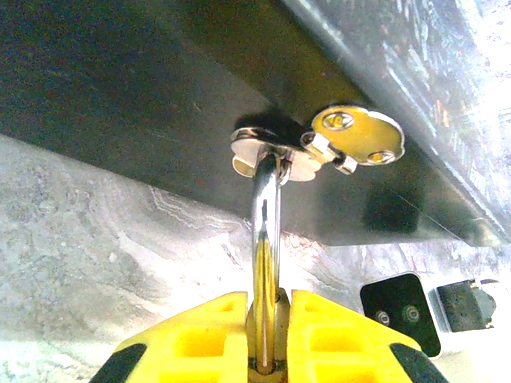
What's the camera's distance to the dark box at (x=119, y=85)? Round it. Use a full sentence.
Looking through the camera, the dark box at (x=119, y=85) is about 6 cm away.

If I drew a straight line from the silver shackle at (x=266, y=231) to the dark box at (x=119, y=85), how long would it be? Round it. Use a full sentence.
The actual distance between the silver shackle at (x=266, y=231) and the dark box at (x=119, y=85) is close to 4 cm.

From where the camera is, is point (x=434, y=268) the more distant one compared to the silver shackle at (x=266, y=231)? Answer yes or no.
yes

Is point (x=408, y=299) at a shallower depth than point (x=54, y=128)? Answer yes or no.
no

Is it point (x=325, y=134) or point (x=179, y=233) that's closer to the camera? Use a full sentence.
Comparing point (x=325, y=134) with point (x=179, y=233), the nearer to the camera is point (x=325, y=134).

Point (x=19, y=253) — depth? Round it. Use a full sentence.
From the lens, point (x=19, y=253) is about 9 cm away.

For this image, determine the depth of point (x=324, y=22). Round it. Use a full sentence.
The camera is separated from point (x=324, y=22) by 4 cm.

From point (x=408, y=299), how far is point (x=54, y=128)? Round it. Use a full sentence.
The distance from point (x=408, y=299) to point (x=54, y=128) is 17 cm.

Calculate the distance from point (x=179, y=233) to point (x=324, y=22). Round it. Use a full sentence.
Measured point to point, point (x=179, y=233) and point (x=324, y=22) are 10 cm apart.

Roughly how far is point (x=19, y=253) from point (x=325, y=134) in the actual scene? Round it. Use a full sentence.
The 3D distance between point (x=19, y=253) and point (x=325, y=134) comes to 9 cm.

